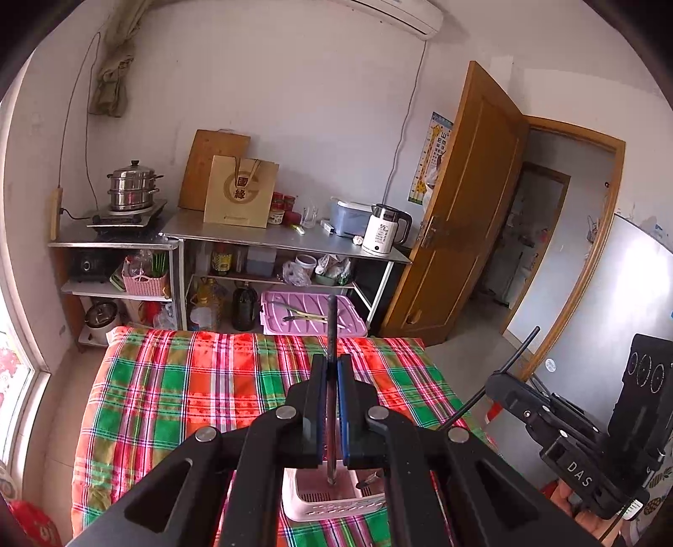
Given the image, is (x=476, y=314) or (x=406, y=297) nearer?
(x=406, y=297)

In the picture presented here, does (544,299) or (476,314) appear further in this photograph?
(476,314)

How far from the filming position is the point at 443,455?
63mm

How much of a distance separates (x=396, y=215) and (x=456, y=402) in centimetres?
91.0

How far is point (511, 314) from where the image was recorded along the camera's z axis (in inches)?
97.58

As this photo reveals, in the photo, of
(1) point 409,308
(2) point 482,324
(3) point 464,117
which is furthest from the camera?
(2) point 482,324

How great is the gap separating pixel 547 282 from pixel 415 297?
1.838 m

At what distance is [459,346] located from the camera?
83.21 inches

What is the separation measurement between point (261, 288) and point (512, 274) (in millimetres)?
3739

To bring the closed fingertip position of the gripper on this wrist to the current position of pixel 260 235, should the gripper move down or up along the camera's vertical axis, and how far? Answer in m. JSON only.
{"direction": "up", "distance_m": 0.299}

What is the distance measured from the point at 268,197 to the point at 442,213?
899mm

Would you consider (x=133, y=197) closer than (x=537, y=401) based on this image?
No

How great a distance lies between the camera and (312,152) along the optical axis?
1.304 m

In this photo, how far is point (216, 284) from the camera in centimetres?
142.7

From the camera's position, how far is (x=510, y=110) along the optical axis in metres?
1.032

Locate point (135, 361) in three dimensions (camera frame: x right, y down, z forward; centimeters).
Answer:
(-38.5, 13.0, 38.1)

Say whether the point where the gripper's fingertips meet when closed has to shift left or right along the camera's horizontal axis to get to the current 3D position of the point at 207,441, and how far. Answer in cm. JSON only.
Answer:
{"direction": "left", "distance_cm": 3.9}

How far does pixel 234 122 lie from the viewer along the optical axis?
3.546 feet

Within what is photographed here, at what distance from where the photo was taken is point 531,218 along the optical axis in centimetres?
278.5

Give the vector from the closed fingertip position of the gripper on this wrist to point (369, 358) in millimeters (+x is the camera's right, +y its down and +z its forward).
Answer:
(85, 119, 471)

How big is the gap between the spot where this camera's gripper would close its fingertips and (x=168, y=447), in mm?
347

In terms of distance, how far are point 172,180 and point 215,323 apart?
86.4 centimetres

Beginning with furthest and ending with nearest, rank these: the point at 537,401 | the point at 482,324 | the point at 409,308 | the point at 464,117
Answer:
the point at 482,324 > the point at 409,308 > the point at 464,117 > the point at 537,401

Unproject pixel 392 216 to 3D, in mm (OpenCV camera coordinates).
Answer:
(280, -369, 1174)

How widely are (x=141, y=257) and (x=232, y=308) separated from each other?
70.3cm

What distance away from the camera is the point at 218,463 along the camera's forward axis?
2.38 inches

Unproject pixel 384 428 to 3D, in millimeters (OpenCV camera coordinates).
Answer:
(16, 42, 73)
